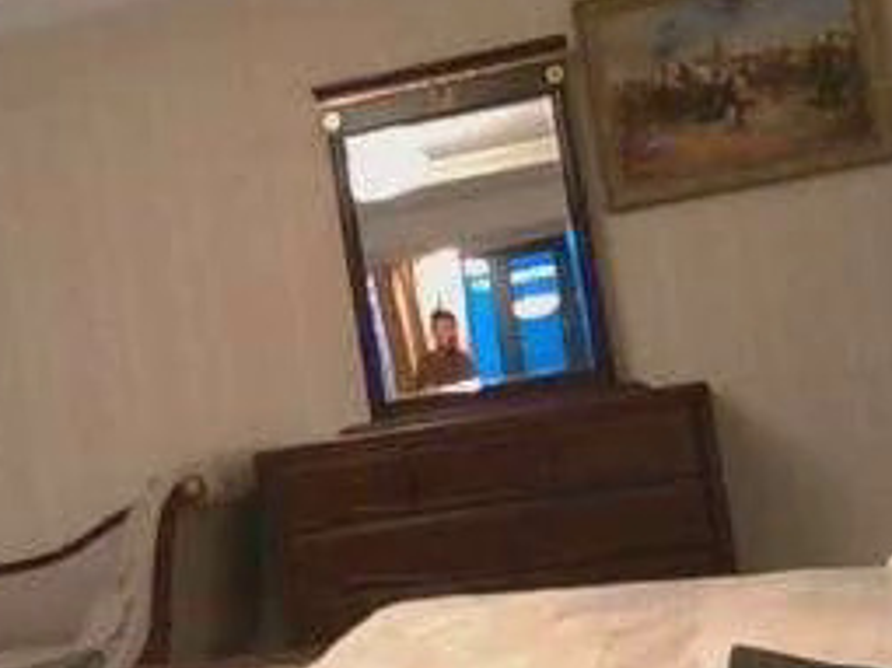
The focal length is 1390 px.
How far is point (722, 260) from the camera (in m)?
3.577
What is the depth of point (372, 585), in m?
3.313
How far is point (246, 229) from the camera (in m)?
3.855
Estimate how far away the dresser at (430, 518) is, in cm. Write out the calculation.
True size: about 108.3 cm
Edges: (269, 547), (720, 466)
Apparent size = sqrt((720 - 269)^2 + (547 - 466)^2) = 458 px
Depth = focal length * true size / apparent size = 1390 * 108.3 / 458 = 328.7 cm
